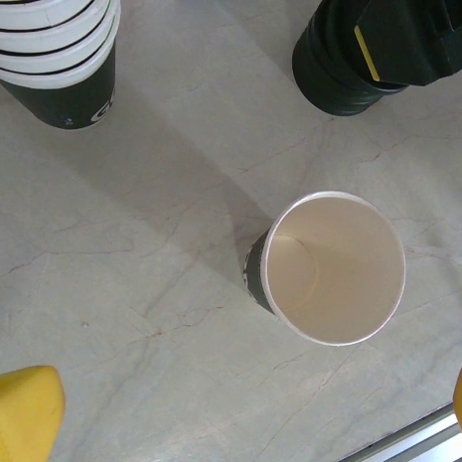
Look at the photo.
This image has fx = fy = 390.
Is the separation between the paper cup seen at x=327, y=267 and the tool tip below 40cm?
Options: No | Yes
Yes
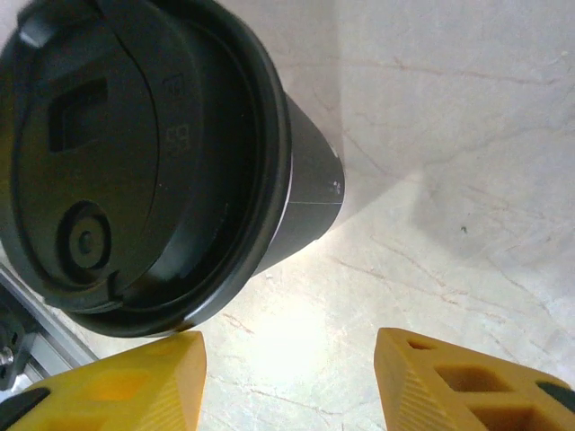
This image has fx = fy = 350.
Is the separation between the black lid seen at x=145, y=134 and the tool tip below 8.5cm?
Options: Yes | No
Yes
